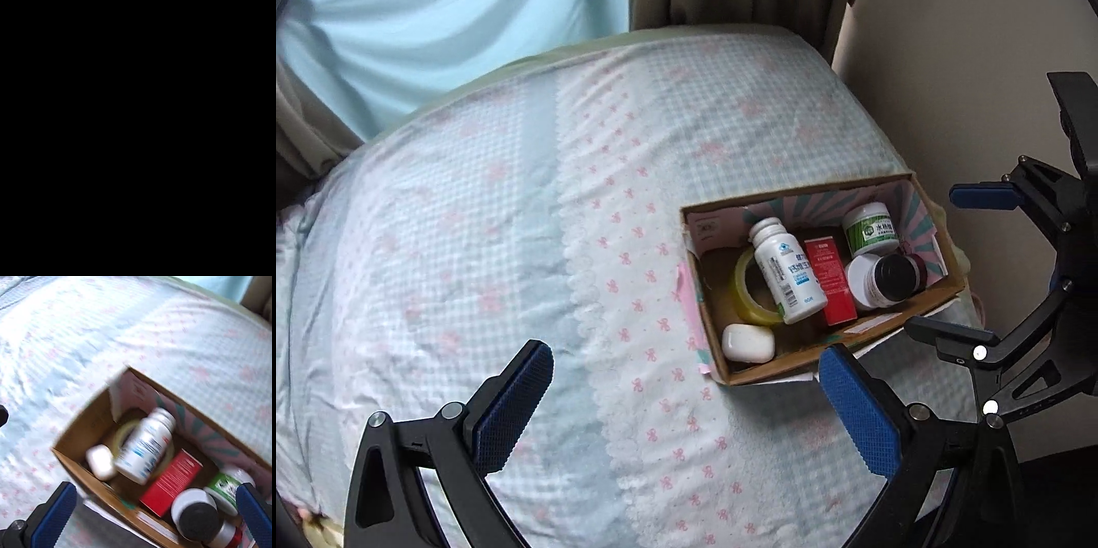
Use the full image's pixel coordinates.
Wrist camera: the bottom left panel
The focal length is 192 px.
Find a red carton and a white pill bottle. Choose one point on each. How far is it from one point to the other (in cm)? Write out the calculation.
Red carton: at (170, 488), depth ≈ 27.3 cm
White pill bottle: at (145, 446), depth ≈ 24.8 cm
Difference across the image ≈ 7.4 cm
Depth difference = 27.3 − 24.8 = 2.5 cm
Total distance = √(difference across the image² + depth difference²) = √(7.4² + 2.5²) = 7.8 cm
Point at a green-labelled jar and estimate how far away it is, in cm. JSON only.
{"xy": [228, 484], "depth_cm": 25.1}
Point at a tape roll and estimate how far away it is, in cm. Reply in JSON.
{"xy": [123, 432], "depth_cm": 29.9}
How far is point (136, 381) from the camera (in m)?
0.287
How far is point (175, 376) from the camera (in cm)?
38.7
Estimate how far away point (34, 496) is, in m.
0.278
